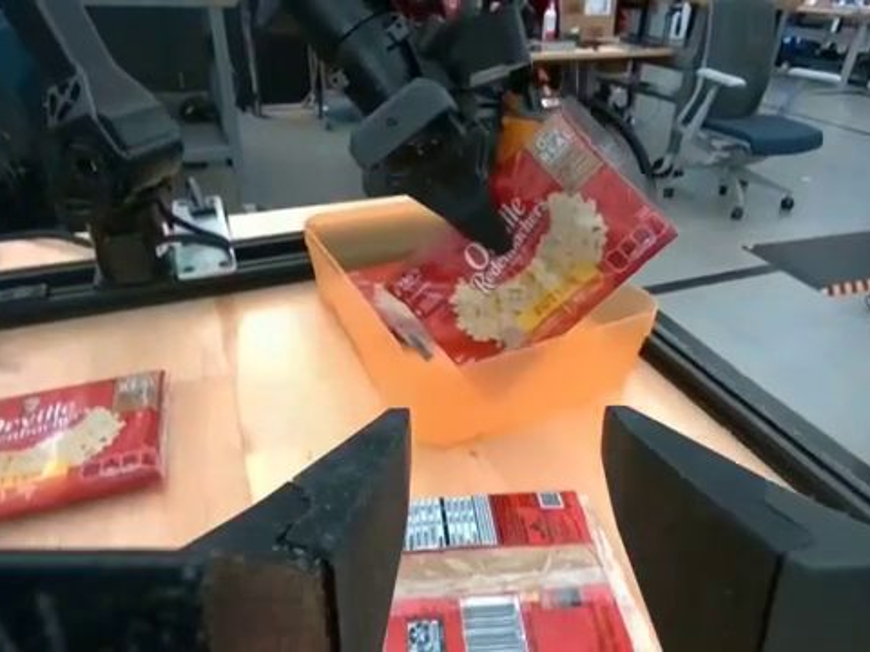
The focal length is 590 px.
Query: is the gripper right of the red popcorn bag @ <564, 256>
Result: no
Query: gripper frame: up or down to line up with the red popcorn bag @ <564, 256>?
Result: down
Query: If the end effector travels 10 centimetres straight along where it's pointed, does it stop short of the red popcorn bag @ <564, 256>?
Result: yes
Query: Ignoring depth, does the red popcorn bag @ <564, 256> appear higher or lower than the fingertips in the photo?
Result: higher
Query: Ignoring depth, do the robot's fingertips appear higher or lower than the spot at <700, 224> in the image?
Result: lower
